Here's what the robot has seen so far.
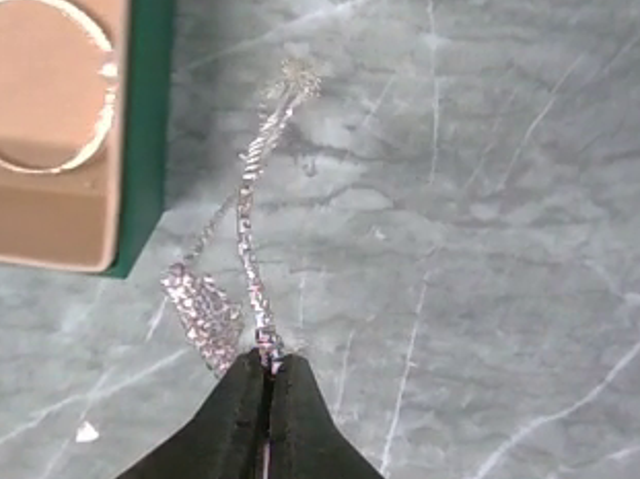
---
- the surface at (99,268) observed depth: 21.6 cm
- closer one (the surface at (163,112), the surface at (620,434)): the surface at (163,112)
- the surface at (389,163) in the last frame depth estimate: 27.3 cm
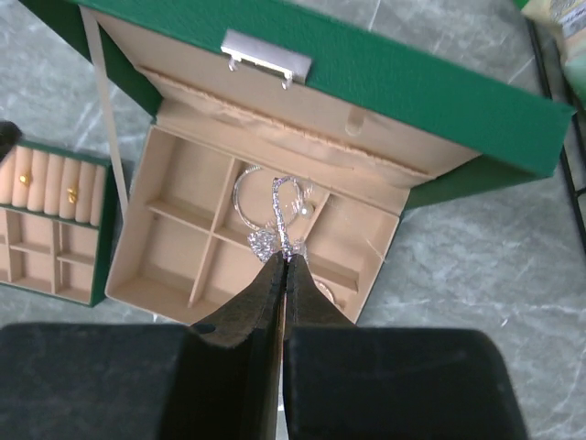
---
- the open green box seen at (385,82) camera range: 13.3 cm
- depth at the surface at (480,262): 36.6 cm
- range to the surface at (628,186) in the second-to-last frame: 27.7 cm
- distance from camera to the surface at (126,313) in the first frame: 29.1 cm
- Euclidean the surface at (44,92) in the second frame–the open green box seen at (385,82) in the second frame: 37.7 cm
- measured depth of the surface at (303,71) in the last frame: 12.8 cm
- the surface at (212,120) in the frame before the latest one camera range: 26.7 cm
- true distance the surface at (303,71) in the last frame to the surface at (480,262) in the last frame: 31.6 cm
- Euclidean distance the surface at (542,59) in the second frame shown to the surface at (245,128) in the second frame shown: 27.6 cm
